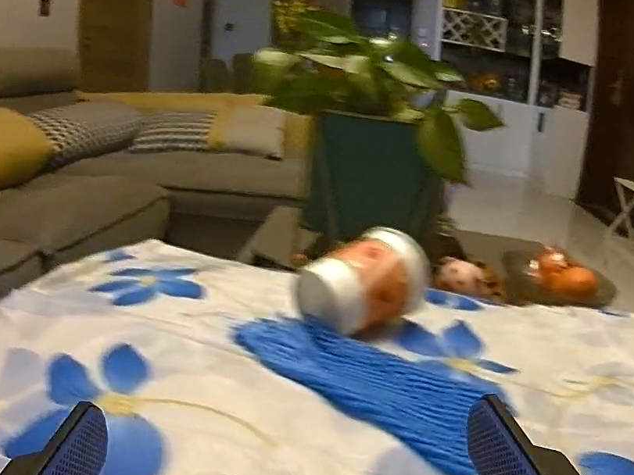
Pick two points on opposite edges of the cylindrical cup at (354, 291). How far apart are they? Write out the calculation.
True size ≈ 9.9 cm
Edge pixels: (306, 317), (424, 254)
Apparent size = √((424 - 306)² + (317 - 254)²) = 134 px
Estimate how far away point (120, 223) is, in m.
1.233
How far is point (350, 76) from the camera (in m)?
0.441
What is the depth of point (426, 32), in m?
4.301
